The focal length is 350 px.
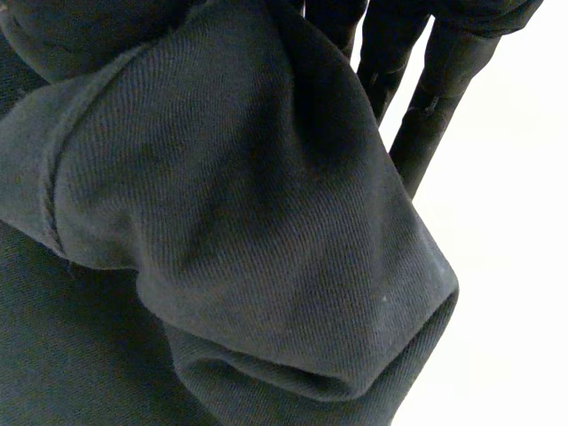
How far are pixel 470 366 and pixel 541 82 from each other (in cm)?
46.9

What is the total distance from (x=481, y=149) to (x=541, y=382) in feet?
1.06

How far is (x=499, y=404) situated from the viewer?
1.301ft

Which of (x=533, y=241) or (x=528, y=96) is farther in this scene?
(x=528, y=96)

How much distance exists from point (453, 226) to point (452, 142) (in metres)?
0.14

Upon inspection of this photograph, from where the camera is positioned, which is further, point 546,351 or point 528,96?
point 528,96

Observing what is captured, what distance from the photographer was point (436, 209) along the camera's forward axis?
1.629 ft

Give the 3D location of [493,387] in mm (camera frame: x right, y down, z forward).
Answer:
(248, 207, 404)

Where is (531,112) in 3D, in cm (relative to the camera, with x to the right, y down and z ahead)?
(40.2, -15.7, 55.6)

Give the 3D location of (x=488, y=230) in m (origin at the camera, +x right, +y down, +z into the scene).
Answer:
(0.288, 0.028, 0.482)

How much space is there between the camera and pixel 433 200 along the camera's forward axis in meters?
0.50

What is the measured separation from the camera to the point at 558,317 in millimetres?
434

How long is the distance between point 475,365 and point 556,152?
35.5 cm

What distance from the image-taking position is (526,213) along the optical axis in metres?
0.49

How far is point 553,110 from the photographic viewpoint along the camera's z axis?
55.8 centimetres

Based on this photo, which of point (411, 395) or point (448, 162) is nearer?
point (411, 395)

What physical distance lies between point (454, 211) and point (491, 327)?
0.516 feet

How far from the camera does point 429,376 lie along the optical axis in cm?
41.1

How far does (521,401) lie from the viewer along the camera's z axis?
397 mm

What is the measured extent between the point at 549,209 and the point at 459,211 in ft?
0.43

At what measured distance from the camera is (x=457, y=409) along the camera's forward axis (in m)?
0.40
